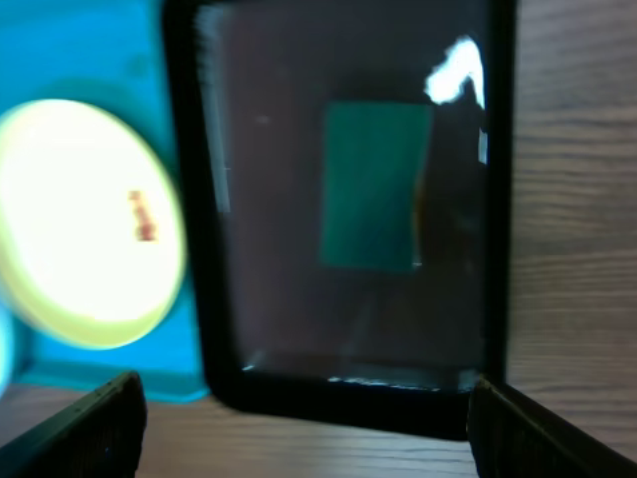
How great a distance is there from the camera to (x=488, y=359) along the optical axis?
273 mm

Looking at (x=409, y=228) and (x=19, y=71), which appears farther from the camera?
(x=19, y=71)

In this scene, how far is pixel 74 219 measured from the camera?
0.330m

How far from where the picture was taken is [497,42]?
0.231 m

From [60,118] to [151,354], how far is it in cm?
19.1

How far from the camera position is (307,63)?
25.8 cm

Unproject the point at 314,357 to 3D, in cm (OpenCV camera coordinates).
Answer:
(-0.3, 8.3, 30.4)

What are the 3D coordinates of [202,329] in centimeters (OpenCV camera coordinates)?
(-8.3, 6.4, 30.5)

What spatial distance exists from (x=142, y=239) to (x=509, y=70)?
10.41 inches

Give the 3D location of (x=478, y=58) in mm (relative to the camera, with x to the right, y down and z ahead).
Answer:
(86, -97, 235)

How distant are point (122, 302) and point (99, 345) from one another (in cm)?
4.2

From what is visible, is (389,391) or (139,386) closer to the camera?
(139,386)

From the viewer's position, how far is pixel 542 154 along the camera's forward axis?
24.0cm

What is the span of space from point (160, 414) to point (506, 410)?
1.127 feet

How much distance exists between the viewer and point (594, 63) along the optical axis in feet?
0.734

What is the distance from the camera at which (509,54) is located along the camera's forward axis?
0.231m

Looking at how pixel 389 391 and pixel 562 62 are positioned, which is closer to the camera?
pixel 562 62

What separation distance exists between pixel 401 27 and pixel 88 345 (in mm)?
326

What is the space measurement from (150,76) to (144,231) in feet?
0.358

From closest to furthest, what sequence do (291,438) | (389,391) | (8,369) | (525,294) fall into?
(525,294), (389,391), (291,438), (8,369)

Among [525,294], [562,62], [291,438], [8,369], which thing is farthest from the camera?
[8,369]

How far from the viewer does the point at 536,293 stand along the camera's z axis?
0.258m

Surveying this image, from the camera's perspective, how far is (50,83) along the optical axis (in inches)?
12.08
